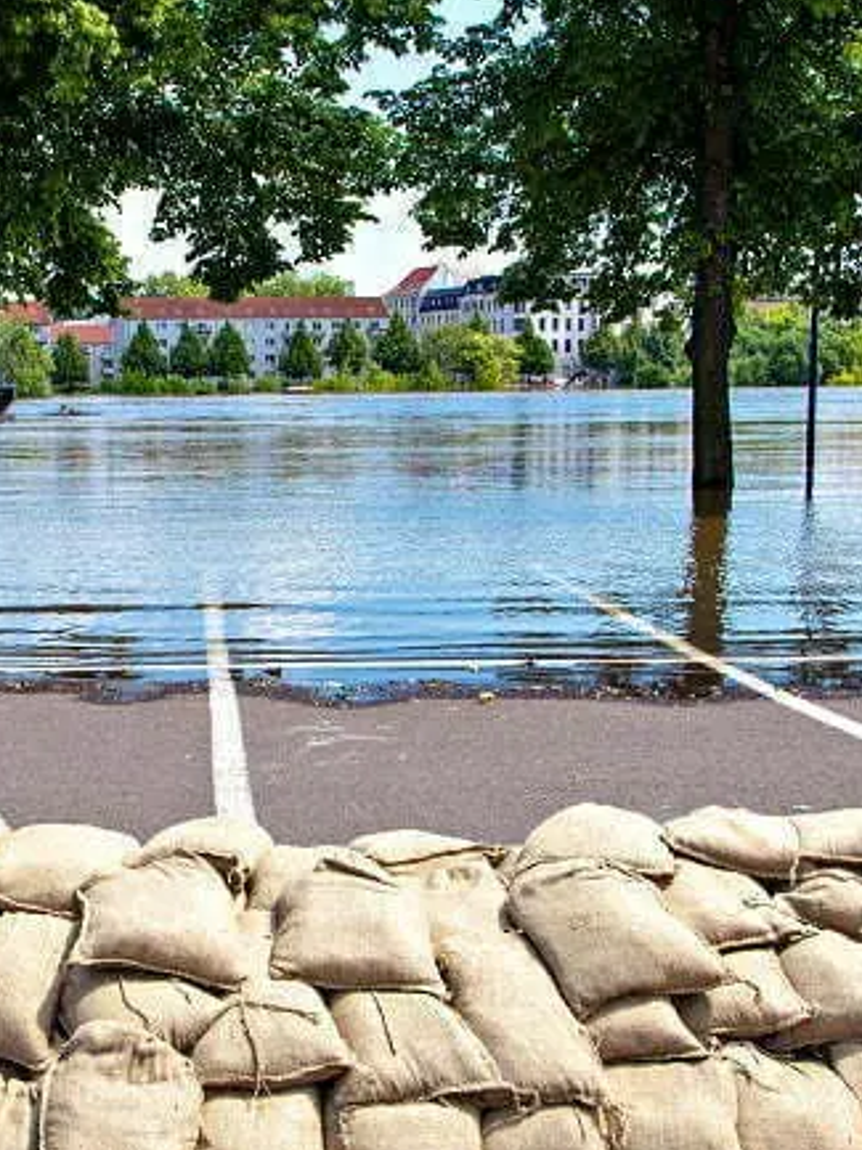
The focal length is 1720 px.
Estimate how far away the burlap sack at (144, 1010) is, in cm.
362.1
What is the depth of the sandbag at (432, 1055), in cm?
357.4
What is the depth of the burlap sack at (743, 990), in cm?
371.3
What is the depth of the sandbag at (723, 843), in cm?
406.2
